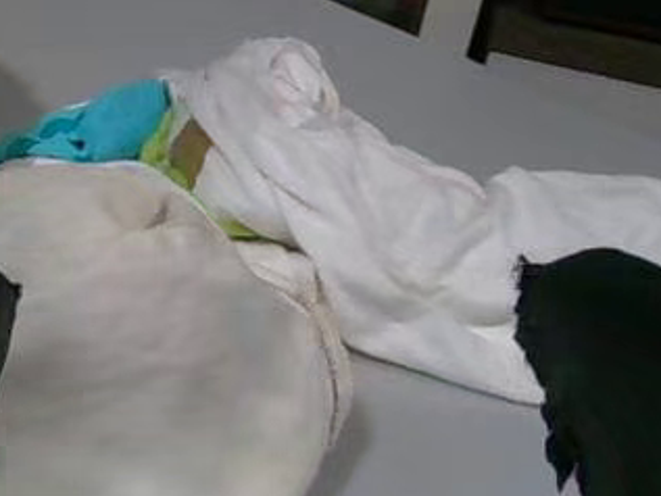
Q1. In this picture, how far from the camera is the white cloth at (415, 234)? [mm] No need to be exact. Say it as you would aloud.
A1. Three hundred thirty-one millimetres

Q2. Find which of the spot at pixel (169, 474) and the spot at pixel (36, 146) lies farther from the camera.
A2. The spot at pixel (36, 146)

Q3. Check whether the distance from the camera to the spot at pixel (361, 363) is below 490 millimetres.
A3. Yes

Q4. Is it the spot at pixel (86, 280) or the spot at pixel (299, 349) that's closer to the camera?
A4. The spot at pixel (86, 280)

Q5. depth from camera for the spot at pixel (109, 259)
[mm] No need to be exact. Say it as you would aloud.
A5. Two hundred eight millimetres

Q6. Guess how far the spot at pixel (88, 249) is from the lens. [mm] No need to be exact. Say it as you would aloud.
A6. Two hundred seven millimetres

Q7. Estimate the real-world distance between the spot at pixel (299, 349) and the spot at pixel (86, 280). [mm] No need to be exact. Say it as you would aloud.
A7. Sixty-four millimetres

